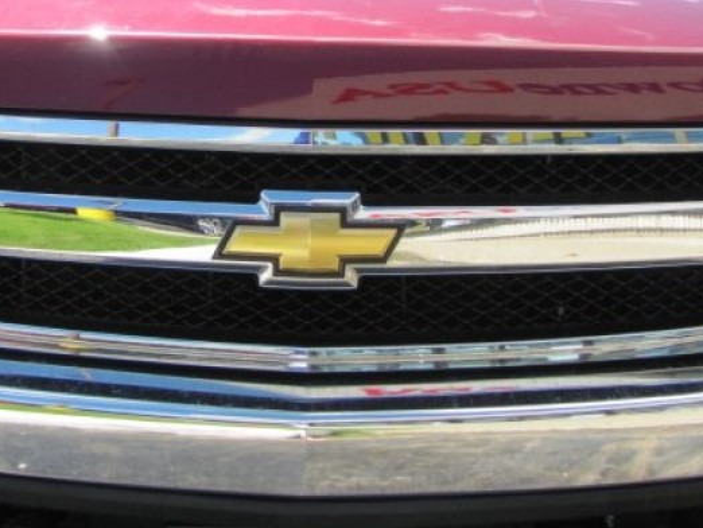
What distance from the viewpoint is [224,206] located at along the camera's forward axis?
1.86m

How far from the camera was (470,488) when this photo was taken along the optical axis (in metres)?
1.90

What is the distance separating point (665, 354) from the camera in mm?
2031

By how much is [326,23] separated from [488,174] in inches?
12.8

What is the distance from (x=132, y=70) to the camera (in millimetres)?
1811

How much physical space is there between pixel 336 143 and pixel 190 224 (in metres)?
0.24

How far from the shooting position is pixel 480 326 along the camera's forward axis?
1.99m

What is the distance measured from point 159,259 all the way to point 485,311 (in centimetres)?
50

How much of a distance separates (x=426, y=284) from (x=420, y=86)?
31 cm

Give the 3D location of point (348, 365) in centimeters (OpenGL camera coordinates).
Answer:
(-1, -15, -194)

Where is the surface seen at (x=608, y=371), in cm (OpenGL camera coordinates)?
(39, -16, -200)

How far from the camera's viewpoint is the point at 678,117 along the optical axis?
1.91 metres

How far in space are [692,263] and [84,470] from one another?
0.96 m

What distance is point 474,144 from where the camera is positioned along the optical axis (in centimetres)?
186

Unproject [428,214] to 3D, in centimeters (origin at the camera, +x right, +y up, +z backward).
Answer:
(11, 7, -188)

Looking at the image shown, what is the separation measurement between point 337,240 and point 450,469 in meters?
0.37

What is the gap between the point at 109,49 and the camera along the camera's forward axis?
5.98 feet

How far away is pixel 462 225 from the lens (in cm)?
190
